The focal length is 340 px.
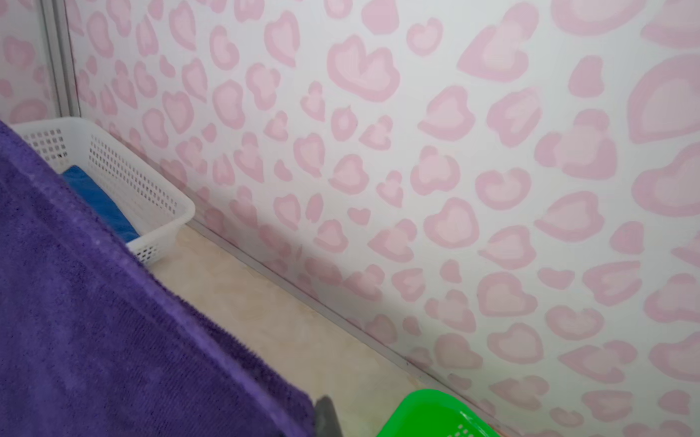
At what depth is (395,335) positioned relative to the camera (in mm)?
603

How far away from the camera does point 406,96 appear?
0.441m

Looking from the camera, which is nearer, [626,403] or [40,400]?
[40,400]

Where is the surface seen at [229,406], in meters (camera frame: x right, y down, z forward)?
(-0.032, 0.046, 0.083)

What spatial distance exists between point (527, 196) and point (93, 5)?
0.755 meters

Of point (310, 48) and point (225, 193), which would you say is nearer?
point (310, 48)

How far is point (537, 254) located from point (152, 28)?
0.663m

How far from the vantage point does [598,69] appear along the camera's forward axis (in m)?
0.371

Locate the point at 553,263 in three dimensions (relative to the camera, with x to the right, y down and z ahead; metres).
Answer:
(0.251, 0.054, 0.458)

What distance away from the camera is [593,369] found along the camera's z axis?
0.495 m

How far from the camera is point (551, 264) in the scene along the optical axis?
460mm

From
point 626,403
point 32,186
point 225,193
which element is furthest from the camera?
point 225,193

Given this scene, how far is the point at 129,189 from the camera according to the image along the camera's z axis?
1.896ft

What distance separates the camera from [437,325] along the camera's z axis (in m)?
0.561

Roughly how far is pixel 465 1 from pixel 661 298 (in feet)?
1.261

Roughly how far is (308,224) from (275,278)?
0.134 meters

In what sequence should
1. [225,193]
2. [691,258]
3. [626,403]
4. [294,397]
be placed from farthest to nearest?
[225,193]
[626,403]
[691,258]
[294,397]

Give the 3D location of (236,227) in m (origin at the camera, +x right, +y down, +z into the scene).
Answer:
(-0.228, 0.017, 0.643)

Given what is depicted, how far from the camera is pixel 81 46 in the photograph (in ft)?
1.967

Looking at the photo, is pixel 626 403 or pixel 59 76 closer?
pixel 626 403

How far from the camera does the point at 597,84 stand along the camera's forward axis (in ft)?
1.233

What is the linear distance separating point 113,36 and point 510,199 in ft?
2.283

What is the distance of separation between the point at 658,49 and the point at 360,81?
0.948 feet
